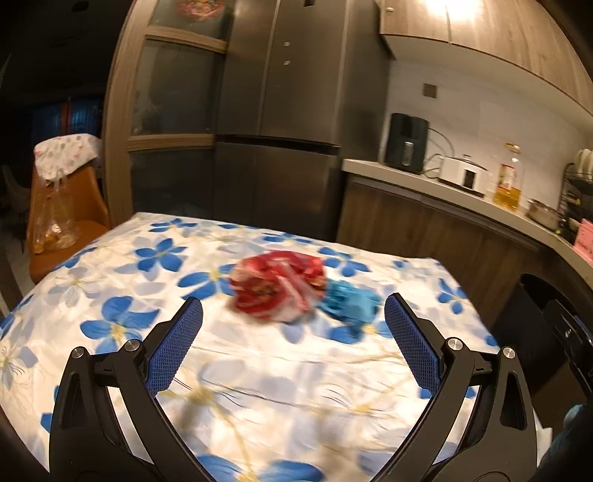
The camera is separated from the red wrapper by 0.226 m.
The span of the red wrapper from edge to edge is 0.101 m.
